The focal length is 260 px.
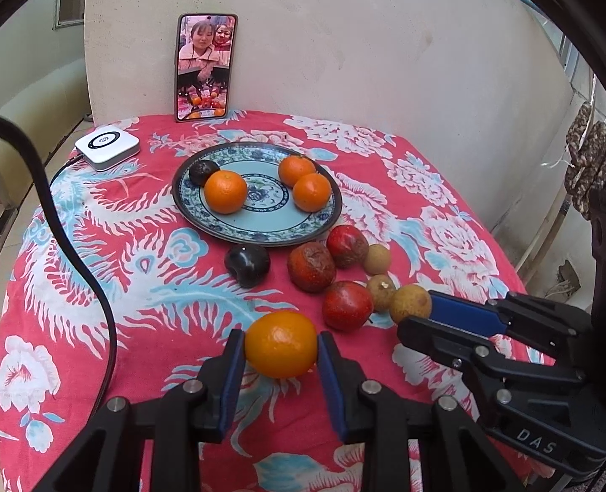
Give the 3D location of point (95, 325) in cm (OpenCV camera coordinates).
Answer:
(-12.7, 4.6, 11.5)

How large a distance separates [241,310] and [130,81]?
35.1 centimetres

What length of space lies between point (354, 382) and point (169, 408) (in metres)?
0.062

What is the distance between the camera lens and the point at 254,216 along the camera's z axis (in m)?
0.205

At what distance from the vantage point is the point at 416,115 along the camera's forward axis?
43.5 centimetres

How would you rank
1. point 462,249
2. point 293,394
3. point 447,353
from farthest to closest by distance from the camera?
1. point 462,249
2. point 293,394
3. point 447,353

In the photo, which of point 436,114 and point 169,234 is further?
point 436,114

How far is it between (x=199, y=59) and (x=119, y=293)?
299 millimetres

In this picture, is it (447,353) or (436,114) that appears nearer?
(447,353)

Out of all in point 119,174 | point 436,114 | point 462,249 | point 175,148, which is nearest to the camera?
point 119,174

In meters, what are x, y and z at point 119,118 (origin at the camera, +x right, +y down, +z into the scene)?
(-0.262, -0.199, 0.277)

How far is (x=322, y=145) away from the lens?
0.333 meters

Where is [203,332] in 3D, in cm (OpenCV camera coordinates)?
(-5.8, 5.0, 13.6)

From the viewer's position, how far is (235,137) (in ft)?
0.959

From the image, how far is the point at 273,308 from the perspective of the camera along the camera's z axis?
0.519ft

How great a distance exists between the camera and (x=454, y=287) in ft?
0.715

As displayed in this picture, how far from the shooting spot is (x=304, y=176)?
0.212 meters

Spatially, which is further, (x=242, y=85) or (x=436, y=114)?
(x=436, y=114)

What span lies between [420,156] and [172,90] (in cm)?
42.9

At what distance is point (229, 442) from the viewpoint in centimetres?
9.9

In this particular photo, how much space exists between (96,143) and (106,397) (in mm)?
271

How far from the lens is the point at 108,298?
12.9 cm

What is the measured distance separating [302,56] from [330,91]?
3.01 inches
